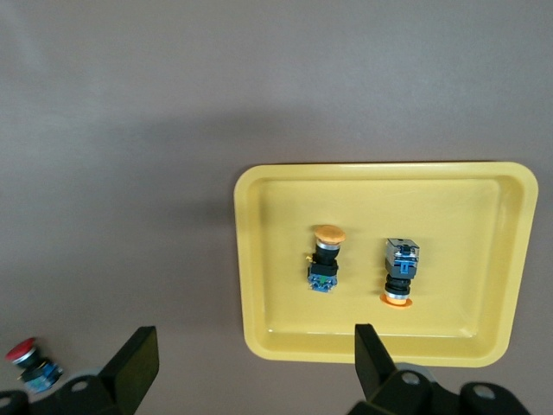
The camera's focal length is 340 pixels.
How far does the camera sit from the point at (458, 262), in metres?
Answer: 0.415 metres.
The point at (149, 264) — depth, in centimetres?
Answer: 45.8 centimetres.
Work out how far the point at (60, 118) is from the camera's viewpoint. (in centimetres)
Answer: 41.3 centimetres.
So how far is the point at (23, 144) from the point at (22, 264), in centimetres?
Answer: 17.7 centimetres.
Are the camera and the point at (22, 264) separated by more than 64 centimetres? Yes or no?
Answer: No.
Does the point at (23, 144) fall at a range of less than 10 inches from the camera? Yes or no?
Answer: No.
